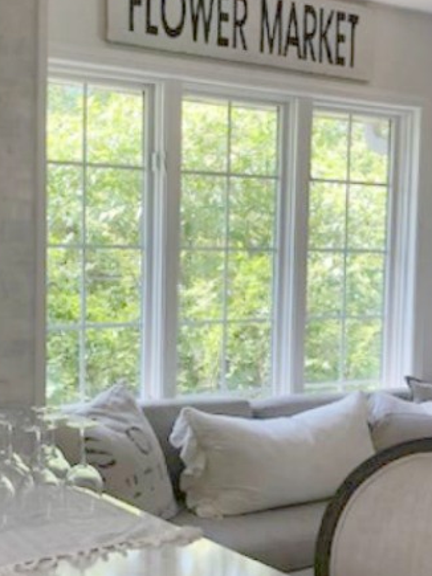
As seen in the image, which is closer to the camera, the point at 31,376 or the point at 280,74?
the point at 31,376

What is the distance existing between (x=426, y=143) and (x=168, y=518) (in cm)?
217

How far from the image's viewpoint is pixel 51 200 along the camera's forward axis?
11.2 ft

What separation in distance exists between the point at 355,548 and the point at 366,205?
9.18 feet

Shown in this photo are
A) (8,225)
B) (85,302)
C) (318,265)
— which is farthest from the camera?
(318,265)

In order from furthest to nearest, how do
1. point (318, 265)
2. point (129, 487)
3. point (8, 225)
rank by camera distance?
point (318, 265)
point (129, 487)
point (8, 225)

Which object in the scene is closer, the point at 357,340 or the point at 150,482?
the point at 150,482

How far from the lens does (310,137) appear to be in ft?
13.4

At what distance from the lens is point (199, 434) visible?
126 inches

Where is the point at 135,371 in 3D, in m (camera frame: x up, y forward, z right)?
(-0.32, 3.67, -0.30)

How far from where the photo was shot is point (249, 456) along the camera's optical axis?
10.5 feet

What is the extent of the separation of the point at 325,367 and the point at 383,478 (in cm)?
249

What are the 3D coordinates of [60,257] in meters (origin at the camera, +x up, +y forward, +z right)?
(0.11, 3.47, -0.56)

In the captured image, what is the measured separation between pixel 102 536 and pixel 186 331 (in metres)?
2.07

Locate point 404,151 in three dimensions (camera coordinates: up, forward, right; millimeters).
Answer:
(605, 4392, 838)

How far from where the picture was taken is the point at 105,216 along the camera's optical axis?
3.57m

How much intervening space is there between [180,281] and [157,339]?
247 mm

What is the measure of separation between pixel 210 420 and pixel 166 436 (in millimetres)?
188

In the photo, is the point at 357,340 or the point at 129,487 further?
the point at 357,340

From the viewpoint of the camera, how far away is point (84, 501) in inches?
78.9

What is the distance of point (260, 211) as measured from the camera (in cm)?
400

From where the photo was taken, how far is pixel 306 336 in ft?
13.5

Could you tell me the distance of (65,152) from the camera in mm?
3462
